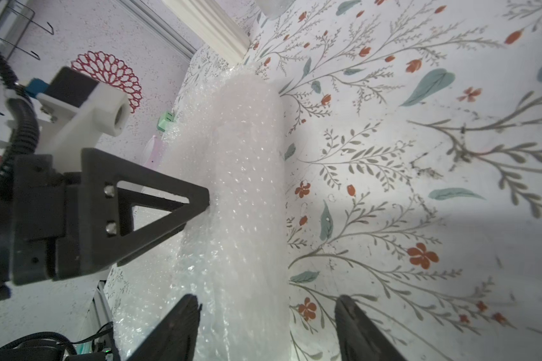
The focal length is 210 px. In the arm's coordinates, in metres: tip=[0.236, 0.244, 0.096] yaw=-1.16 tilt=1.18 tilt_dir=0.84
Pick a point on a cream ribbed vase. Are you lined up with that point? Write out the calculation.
Cream ribbed vase: pixel (201, 13)
Where the gripper would land if lowered vertically: (354, 314)
Error right in the image ~ -0.122 m
Error up in the image ~ 0.402 m
Image right, in the arm's axes = (cos(yaw), sin(yaw)) = (cos(-1.16), sin(-1.16)) = (0.399, -0.917)
Image up, in the arm's axes = (-sin(yaw), cos(yaw)) = (0.917, 0.399)
Move = error right * image right + error up * image up = -0.122 * (0.399, -0.917) + 0.402 * (0.917, 0.399) = (0.320, 0.272) m
Target = tip + move = (0.236, 0.244) + (0.320, 0.272) = (0.556, 0.516) m
Distance to move = sqrt(0.320**2 + 0.272**2) = 0.420 m
Lined up (within 0.02 m)? 0.420 >= 0.02, so no
